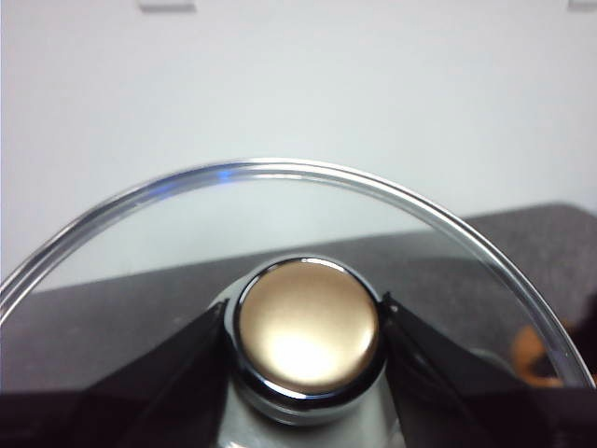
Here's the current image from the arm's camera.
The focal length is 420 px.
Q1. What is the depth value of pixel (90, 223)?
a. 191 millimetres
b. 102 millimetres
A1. a

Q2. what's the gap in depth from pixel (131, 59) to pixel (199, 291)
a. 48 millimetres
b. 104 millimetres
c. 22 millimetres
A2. b

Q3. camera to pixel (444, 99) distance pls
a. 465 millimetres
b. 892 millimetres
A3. b

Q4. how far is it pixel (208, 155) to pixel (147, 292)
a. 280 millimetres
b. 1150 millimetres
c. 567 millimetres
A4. a

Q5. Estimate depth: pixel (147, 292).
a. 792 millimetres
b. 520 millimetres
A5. a

